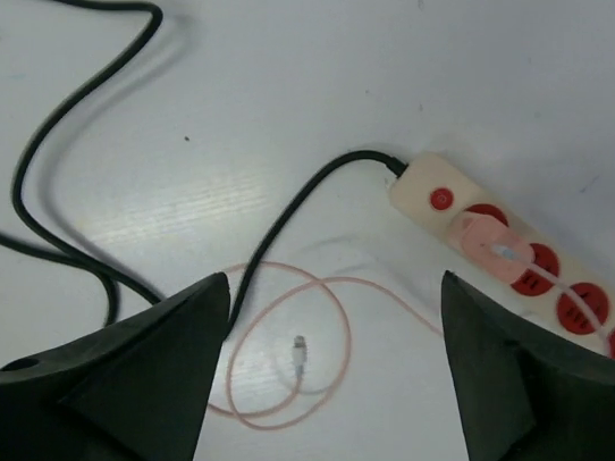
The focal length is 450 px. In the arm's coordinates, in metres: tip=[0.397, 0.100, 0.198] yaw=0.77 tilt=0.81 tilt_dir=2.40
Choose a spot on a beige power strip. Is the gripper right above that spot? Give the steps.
Beige power strip: pixel (431, 192)
Where the gripper would land: (360, 237)
Error right in the picture ≈ 0.050 m
Error up in the picture ≈ 0.034 m
Picture right, in the arm's axes = (cos(yaw), sin(yaw)) = (cos(0.77), sin(0.77)) = (0.718, 0.696)
Picture up, in the arm's axes = (-sin(yaw), cos(yaw)) = (-0.696, 0.718)
Move = error right × picture right + error up × picture up = 0.050 × (0.718, 0.696) + 0.034 × (-0.696, 0.718) = (0.012, 0.059) m
New position = tip + move = (0.397, 0.100) + (0.012, 0.059) = (0.409, 0.159) m
Length of the move = √(0.012² + 0.059²) = 0.060 m
Lined up (within 0.02 m)? 0.060 ≥ 0.02, so no
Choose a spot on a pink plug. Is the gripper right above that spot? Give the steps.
Pink plug: pixel (473, 232)
Where the gripper would land: (360, 237)
Error right in the picture ≈ 0.069 m
Error up in the picture ≈ 0.010 m
Picture right, in the arm's axes = (cos(yaw), sin(yaw)) = (cos(0.77), sin(0.77)) = (0.718, 0.696)
Picture up, in the arm's axes = (-sin(yaw), cos(yaw)) = (-0.696, 0.718)
Move = error right × picture right + error up × picture up = 0.069 × (0.718, 0.696) + 0.010 × (-0.696, 0.718) = (0.043, 0.055) m
New position = tip + move = (0.397, 0.100) + (0.043, 0.055) = (0.440, 0.155) m
Length of the move = √(0.043² + 0.055²) = 0.070 m
Lined up (within 0.02 m)? 0.070 ≥ 0.02, so no
